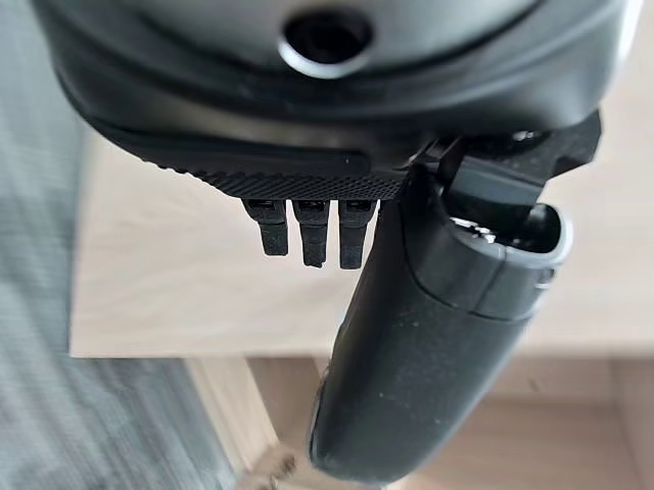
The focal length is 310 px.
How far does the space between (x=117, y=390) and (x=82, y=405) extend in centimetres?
5.7

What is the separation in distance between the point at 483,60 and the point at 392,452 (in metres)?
0.08

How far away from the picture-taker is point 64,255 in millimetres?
573

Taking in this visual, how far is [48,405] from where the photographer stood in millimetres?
531

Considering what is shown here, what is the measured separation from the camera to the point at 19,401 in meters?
0.50

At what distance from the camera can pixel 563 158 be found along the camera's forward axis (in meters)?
0.06

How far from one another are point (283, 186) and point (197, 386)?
0.78 metres

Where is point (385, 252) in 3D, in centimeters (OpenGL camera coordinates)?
(0.9, 0.1, -6.1)

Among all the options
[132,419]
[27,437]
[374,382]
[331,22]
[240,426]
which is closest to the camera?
[331,22]

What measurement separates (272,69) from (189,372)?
0.82 metres

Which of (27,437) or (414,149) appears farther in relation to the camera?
(27,437)

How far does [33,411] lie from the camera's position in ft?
1.68

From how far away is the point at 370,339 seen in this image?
0.06 m

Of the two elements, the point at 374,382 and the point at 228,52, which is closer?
the point at 228,52

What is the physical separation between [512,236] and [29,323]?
0.74 metres

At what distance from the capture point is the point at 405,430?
7.0 centimetres

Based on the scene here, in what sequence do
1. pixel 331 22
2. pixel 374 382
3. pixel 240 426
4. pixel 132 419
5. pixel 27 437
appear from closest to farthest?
1. pixel 331 22
2. pixel 374 382
3. pixel 27 437
4. pixel 132 419
5. pixel 240 426

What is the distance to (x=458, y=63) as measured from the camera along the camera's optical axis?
42mm

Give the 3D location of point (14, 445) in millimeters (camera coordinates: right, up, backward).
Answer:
(-524, -307, -487)

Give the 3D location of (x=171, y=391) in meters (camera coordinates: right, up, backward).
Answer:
(-0.381, -0.306, -0.700)

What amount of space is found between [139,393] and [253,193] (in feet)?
2.46

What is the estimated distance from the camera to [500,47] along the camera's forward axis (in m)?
0.04

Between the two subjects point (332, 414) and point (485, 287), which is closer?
point (485, 287)
